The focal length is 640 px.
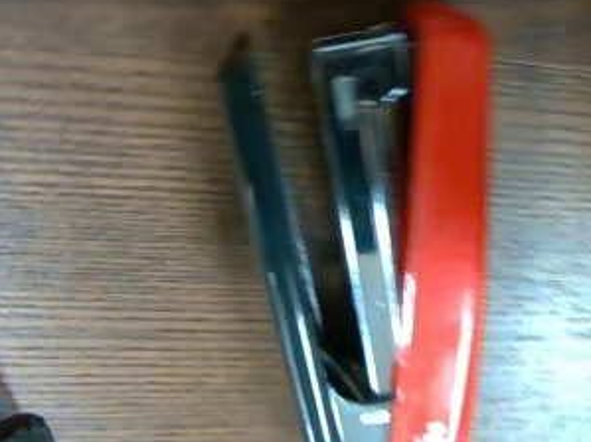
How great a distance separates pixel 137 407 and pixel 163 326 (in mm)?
22

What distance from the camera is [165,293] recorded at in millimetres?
130

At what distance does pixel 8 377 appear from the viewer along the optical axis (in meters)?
0.137

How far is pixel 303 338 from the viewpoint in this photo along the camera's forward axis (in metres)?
0.114

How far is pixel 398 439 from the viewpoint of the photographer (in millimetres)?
122

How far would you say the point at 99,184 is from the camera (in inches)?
4.70

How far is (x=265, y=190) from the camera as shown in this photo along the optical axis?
105mm

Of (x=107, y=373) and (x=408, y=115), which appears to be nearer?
(x=408, y=115)

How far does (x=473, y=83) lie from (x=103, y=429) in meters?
0.106

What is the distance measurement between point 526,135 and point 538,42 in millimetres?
17

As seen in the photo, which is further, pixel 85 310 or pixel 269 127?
pixel 85 310

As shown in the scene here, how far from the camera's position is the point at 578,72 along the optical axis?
11.2 centimetres

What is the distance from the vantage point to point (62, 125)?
0.114 metres

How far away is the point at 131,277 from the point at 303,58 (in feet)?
0.175

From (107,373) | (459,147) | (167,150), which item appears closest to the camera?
(459,147)

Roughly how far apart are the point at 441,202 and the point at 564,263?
0.046 metres

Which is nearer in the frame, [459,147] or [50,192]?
[459,147]

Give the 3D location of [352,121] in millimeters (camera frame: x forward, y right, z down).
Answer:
(98, 9, -15)

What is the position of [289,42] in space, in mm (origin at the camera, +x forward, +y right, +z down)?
(109, -1, -30)

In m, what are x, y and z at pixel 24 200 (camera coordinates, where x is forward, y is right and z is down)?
(0.120, -0.047, -0.004)

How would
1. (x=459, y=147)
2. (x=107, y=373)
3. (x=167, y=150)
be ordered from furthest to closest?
(x=107, y=373)
(x=167, y=150)
(x=459, y=147)

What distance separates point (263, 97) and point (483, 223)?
43 millimetres

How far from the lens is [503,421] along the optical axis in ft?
0.488
